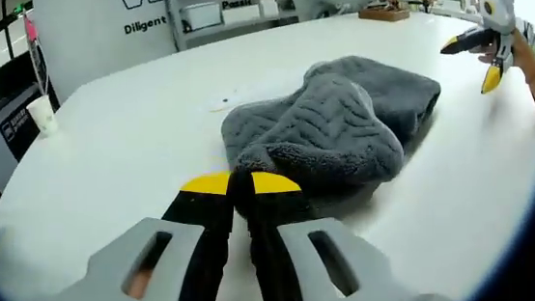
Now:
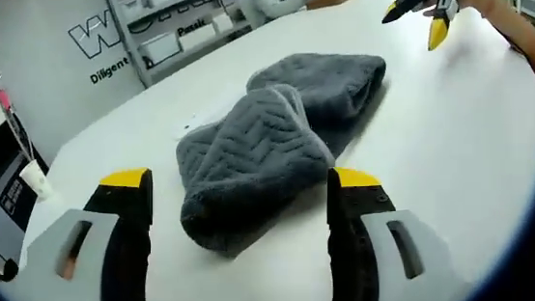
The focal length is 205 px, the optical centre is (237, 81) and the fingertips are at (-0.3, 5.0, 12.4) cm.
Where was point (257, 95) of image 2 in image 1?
[331, 76]
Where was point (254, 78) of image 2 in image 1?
[316, 68]
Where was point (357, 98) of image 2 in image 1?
[418, 117]
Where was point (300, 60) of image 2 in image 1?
[361, 63]
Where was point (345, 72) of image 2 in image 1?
[408, 88]
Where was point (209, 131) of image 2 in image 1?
[271, 106]
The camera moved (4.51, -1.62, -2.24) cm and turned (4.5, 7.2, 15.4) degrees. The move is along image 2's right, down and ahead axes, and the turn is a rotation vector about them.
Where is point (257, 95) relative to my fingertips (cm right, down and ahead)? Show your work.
Same point in image 1: (331, 76)
Lens distortion: too large to triangulate
Depth by eye ≈ 23.8 cm
Right of the camera = (x − centre x) × depth / focal length = (257 − 237) × 23.8 / 205 = 2.3 cm
Down from the camera = (y − centre y) × depth / focal length = (95 − 81) × 23.8 / 205 = 1.6 cm
Offset = (right, down, depth) − fingertips = (2.3, 1.6, 23.8) − (-0.3, 5.0, 12.4) = (2.6, -3.4, 11.4) cm
Would closing now pinch that exact spot? no
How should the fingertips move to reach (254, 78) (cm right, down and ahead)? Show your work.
Same point in image 1: (316, 68)
Lens distortion: too large to triangulate
Depth by eye ≈ 30.5 cm
Right of the camera = (x − centre x) × depth / focal length = (254 − 237) × 30.5 / 205 = 2.5 cm
Down from the camera = (y − centre y) × depth / focal length = (78 − 81) × 30.5 / 205 = -0.4 cm
Offset = (right, down, depth) − fingertips = (2.5, -0.4, 30.5) − (-0.3, 5.0, 12.4) = (2.8, -5.4, 18.1) cm
Would closing now pinch that exact spot? no
